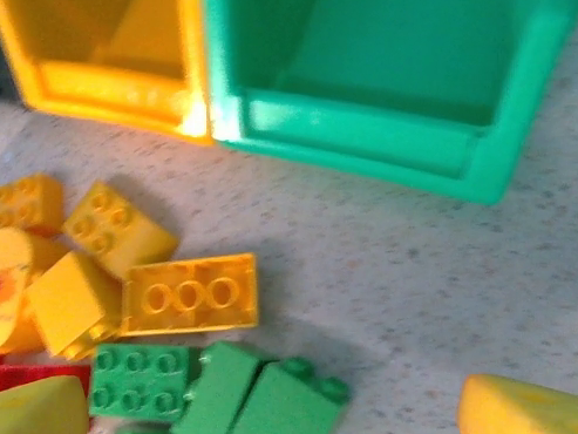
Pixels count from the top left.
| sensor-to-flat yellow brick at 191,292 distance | 20.3 cm |
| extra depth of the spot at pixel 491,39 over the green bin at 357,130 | 3.7 cm |
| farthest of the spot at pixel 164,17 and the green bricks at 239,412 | the spot at pixel 164,17 |
